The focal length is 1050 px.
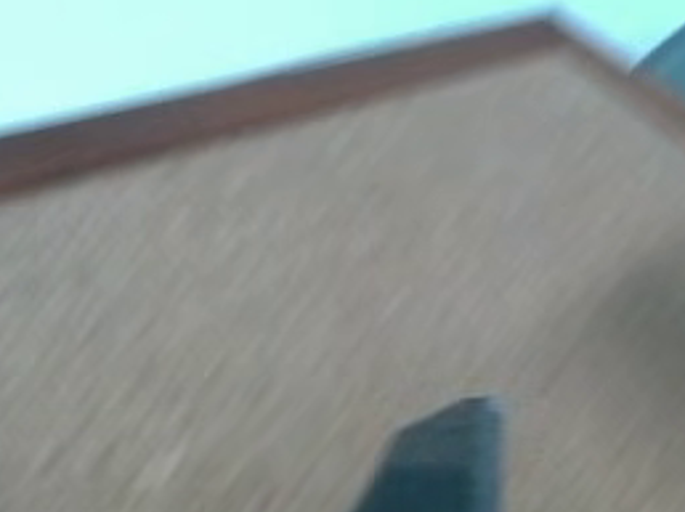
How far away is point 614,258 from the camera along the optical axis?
0.862 feet

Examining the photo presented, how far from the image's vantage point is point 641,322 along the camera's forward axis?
0.24 metres

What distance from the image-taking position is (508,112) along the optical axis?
1.016ft

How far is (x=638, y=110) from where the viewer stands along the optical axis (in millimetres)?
336

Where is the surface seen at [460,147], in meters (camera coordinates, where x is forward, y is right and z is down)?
(0.286, 0.032, -0.029)

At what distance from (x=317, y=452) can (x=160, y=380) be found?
0.03 metres

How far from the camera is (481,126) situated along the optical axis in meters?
0.30

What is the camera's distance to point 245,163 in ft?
0.83

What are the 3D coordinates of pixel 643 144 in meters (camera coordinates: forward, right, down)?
(0.318, 0.093, -0.035)

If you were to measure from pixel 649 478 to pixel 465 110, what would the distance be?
0.444 feet

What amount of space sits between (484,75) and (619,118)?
0.149ft

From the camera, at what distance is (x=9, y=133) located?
238 millimetres

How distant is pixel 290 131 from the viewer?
0.27 meters

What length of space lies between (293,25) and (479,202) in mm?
106

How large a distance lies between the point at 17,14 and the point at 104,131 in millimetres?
72

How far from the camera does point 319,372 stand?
0.20 meters

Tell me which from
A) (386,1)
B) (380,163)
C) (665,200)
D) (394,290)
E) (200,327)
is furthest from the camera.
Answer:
(386,1)

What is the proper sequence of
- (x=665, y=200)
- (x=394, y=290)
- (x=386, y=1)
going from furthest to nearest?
(x=386, y=1)
(x=665, y=200)
(x=394, y=290)

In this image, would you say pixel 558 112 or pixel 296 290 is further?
pixel 558 112

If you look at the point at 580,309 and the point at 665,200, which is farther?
the point at 665,200

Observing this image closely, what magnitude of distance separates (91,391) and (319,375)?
4.1 cm

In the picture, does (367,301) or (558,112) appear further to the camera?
(558,112)

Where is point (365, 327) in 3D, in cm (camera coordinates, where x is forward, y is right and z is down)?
(21.9, 0.5, 1.5)
